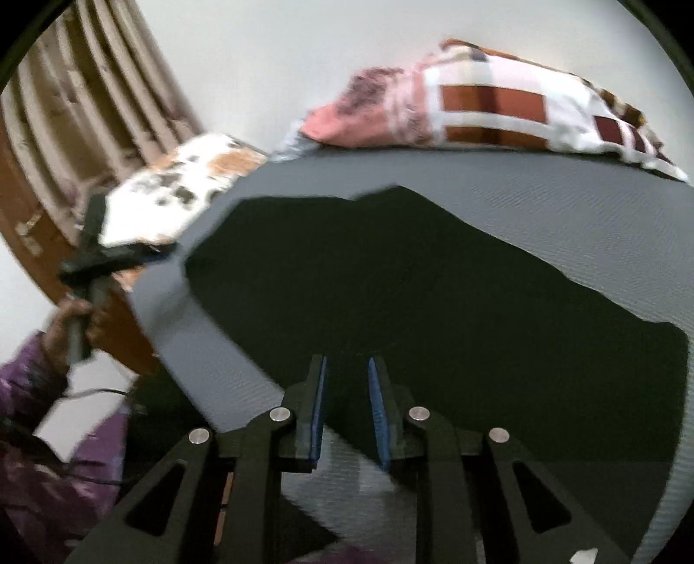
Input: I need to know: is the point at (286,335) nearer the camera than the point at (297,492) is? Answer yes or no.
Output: No.
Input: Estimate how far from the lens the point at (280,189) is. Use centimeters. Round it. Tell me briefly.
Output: Depth: 47 cm.
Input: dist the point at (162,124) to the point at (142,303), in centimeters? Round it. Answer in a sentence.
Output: The distance is about 81 cm.
